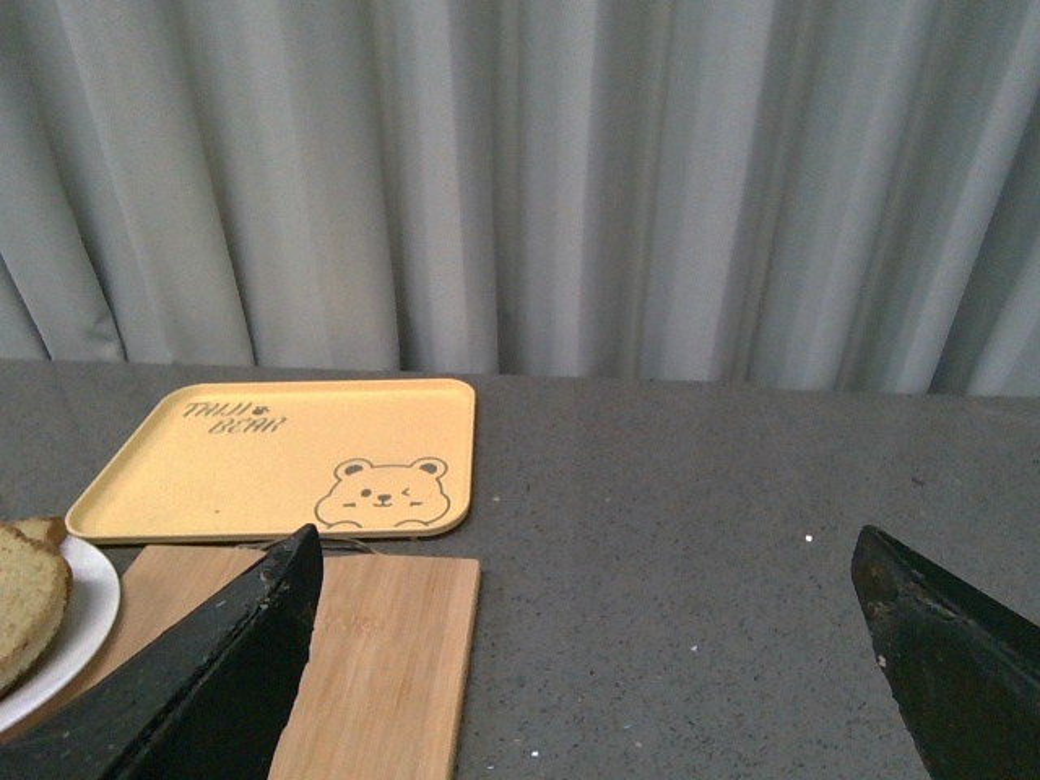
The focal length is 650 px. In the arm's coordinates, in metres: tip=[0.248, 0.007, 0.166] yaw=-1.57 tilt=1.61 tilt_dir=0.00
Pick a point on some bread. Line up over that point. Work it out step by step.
Bread: at (34, 569)
Where the gripper would land: below the picture
Gap right in the picture ≈ -0.311 m
Gap up in the picture ≈ 0.219 m
Picture right, in the arm's axes = (cos(yaw), sin(yaw)) = (cos(-1.57), sin(-1.57)) = (0.001, -1.000)
Picture up, in the arm's axes = (-sin(yaw), cos(yaw)) = (1.000, 0.001)
Move = gap right · picture right + gap up · picture up = -0.311 · (0.001, -1.000) + 0.219 · (1.000, 0.001) = (0.219, 0.311) m
Target = tip + move = (0.248, 0.007) + (0.219, 0.311) = (0.467, 0.318) m
Distance to move = √(0.219² + 0.311²) = 0.380 m
Lined up before moving (within 0.02 m)? 0.380 ≥ 0.02, so no
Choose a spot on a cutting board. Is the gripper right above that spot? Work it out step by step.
Cutting board: at (377, 710)
Where the gripper would land: below the picture
Gap right in the picture ≈ -0.092 m
Gap up in the picture ≈ 0.149 m
Picture right, in the arm's axes = (cos(yaw), sin(yaw)) = (cos(-1.57), sin(-1.57)) = (0.001, -1.000)
Picture up, in the arm's axes = (-sin(yaw), cos(yaw)) = (1.000, 0.001)
Move = gap right · picture right + gap up · picture up = -0.092 · (0.001, -1.000) + 0.149 · (1.000, 0.001) = (0.149, 0.092) m
Target = tip + move = (0.248, 0.007) + (0.149, 0.092) = (0.397, 0.099) m
Distance to move = √(0.149² + 0.092²) = 0.175 m
Lined up (within 0.02 m)? 0.175 ≥ 0.02, so no
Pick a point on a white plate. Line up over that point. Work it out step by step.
White plate: at (91, 608)
Where the gripper would land: below the picture
Gap right in the picture ≈ -0.295 m
Gap up in the picture ≈ 0.226 m
Picture right, in the arm's axes = (cos(yaw), sin(yaw)) = (cos(-1.57), sin(-1.57)) = (0.001, -1.000)
Picture up, in the arm's axes = (-sin(yaw), cos(yaw)) = (1.000, 0.001)
Move = gap right · picture right + gap up · picture up = -0.295 · (0.001, -1.000) + 0.226 · (1.000, 0.001) = (0.226, 0.295) m
Target = tip + move = (0.248, 0.007) + (0.226, 0.295) = (0.474, 0.302) m
Distance to move = √(0.226² + 0.295²) = 0.372 m
Lined up before moving (within 0.02 m)? 0.372 ≥ 0.02, so no
